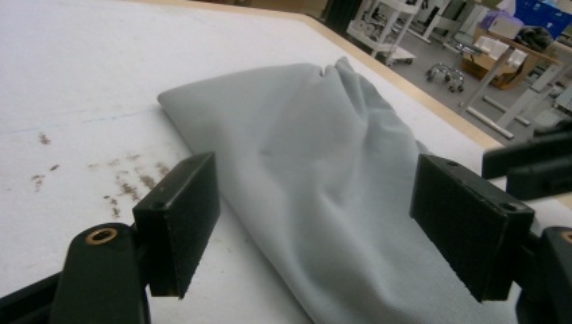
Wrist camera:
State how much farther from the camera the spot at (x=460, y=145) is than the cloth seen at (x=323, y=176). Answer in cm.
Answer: 16 cm.
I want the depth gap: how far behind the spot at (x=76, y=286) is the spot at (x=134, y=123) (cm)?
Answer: 14 cm.
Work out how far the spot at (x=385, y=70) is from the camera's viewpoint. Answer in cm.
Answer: 51 cm.
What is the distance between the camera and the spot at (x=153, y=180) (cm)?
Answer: 16 cm.
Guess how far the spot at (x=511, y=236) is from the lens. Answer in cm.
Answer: 6 cm.
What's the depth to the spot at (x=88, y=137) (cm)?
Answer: 17 cm.
